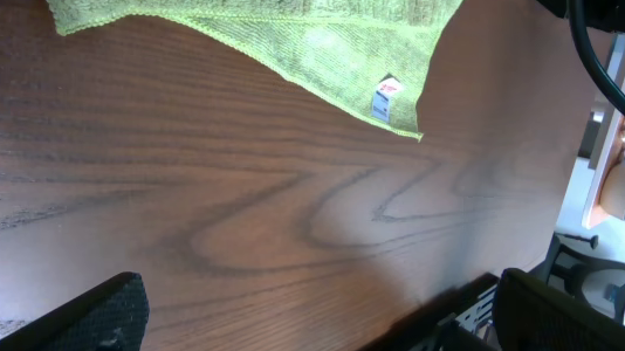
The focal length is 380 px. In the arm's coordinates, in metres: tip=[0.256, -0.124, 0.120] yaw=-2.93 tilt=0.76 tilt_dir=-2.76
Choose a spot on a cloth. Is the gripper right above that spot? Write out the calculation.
Cloth: at (335, 8)
Where the gripper would land: (126, 156)
Offset right in the image ≈ 0.136 m
Offset up in the image ≈ 0.071 m
Image right, in the arm's axes = (cos(yaw), sin(yaw)) = (cos(-2.93), sin(-2.93)) = (-0.978, -0.210)
Image up, in the arm's axes = (-sin(yaw), cos(yaw)) = (0.210, -0.978)
Move = offset right × image right + offset up × image up = 0.136 × (-0.978, -0.210) + 0.071 × (0.210, -0.978) = (-0.118, -0.098) m
New position = tip + move = (0.256, -0.124) + (-0.118, -0.098) = (0.138, -0.222) m
Length of the move = √((-0.118)² + (-0.098)²) = 0.153 m
Lined up (within 0.02 m)? 0.153 ≥ 0.02, so no
